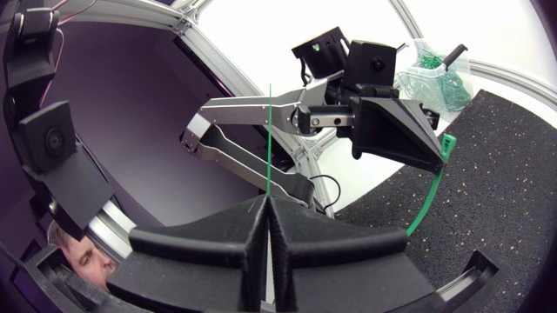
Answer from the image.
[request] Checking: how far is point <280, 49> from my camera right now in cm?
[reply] 66.8 centimetres
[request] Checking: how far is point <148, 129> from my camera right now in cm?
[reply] 146.8 centimetres
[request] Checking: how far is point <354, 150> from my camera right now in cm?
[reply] 16.5 centimetres
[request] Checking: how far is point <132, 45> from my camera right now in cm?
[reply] 171.8 centimetres
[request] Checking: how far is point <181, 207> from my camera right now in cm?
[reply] 132.3 centimetres
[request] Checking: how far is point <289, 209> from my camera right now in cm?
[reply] 7.6 centimetres
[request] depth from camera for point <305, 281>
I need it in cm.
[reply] 3.6 centimetres
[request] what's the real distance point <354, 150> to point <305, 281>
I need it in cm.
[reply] 14.8 centimetres
